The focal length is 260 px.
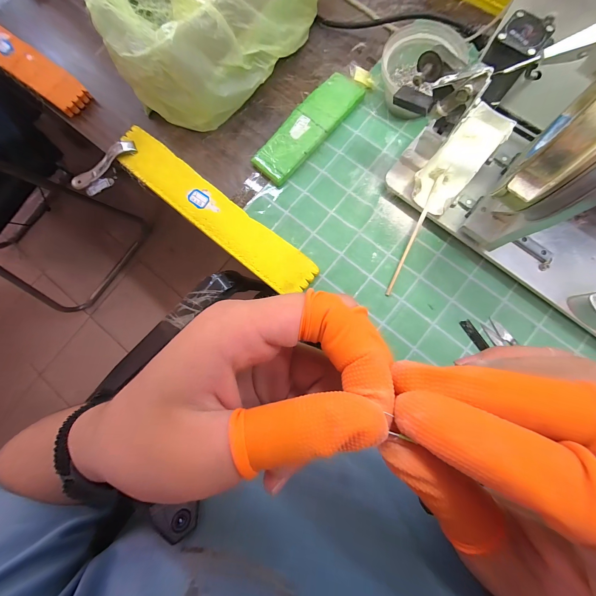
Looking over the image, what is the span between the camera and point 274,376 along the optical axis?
5.17 inches

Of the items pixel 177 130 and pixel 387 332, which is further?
pixel 177 130

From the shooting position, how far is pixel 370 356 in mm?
93

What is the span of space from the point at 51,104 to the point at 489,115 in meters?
0.611

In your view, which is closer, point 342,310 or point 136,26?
point 342,310

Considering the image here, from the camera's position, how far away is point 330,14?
38.7cm

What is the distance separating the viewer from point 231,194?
0.358 m

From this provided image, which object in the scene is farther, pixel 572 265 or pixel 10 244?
pixel 10 244

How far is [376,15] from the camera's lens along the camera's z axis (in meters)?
0.385

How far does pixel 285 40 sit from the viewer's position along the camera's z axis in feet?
1.125

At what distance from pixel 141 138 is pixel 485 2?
53.6cm

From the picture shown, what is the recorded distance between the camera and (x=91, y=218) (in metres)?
1.198

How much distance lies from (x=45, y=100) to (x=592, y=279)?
2.552 feet

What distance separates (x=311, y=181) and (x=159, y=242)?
0.944m

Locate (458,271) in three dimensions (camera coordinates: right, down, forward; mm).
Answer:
(203, -34, 325)

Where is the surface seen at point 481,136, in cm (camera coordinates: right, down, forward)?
(22.7, -19.9, 31.7)

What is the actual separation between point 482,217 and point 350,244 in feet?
0.488

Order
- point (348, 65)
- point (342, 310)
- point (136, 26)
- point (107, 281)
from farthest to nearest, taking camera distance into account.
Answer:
point (107, 281) > point (348, 65) > point (136, 26) > point (342, 310)

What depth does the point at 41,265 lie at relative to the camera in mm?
1129

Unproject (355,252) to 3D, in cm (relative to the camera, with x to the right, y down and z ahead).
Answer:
(7.5, -6.0, 33.7)

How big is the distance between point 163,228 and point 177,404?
1.136 m

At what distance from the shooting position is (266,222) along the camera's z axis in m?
0.351

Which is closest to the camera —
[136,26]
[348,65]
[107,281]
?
[136,26]
